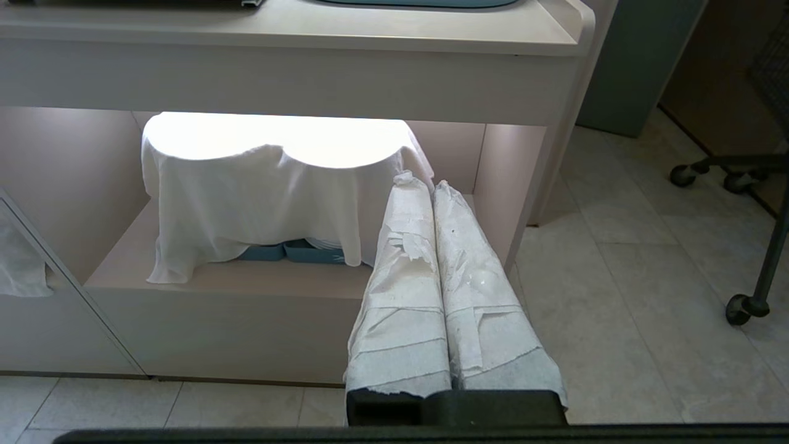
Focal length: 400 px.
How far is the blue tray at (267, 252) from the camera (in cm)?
86.4
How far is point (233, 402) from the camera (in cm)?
106.0
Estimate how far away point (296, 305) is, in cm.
83.6
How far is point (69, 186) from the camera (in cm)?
77.6
